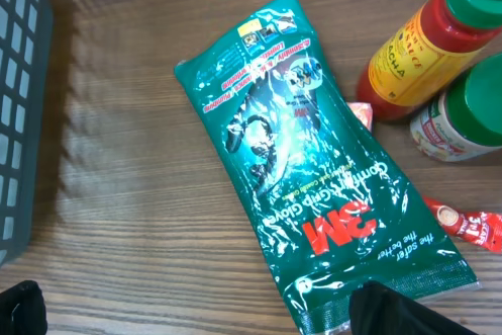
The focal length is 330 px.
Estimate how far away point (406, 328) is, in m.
0.075
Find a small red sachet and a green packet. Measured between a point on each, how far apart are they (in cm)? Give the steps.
Small red sachet: pixel (479, 227), depth: about 28.4 cm
Green packet: pixel (346, 228), depth: about 27.2 cm
Difference in the image plane: about 12.2 cm
Depth difference = 28.4 - 27.2 = 1.2 cm
Total distance = sqrt(difference in the image plane^2 + depth difference^2) = sqrt(12.2^2 + 1.2^2) = 12.3 cm
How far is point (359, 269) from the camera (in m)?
0.268
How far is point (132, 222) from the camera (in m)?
0.342
